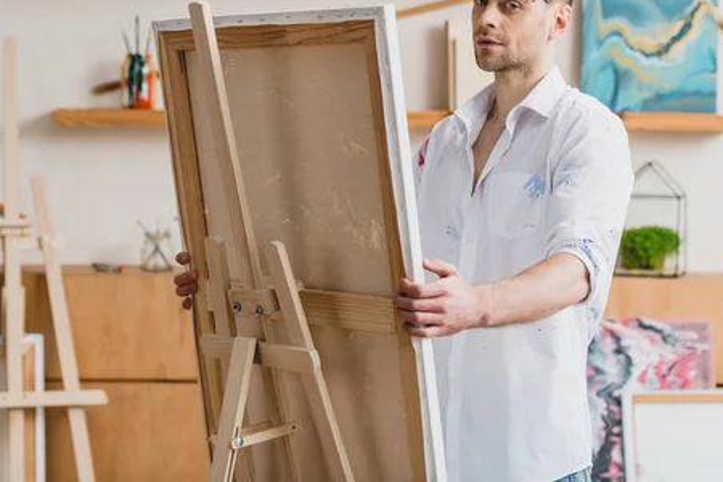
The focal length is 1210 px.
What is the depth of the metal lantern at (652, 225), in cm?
384.4
